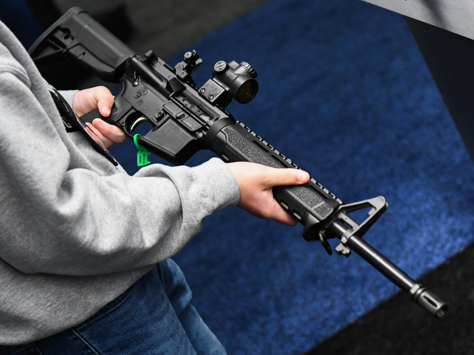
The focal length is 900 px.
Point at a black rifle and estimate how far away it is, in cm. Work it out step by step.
Pixel: (211, 129)
Edges: (57, 21), (444, 302)
Apparent size = sqrt((444 - 57)**2 + (302 - 21)**2) = 478 px
Physical size ~ 80.0 cm
Distance from the camera = focal length * physical size / apparent size = 900 * 80.0 / 478 = 150.6 cm
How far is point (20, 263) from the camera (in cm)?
112.8
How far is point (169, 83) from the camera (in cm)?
156.6
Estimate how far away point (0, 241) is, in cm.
111.3
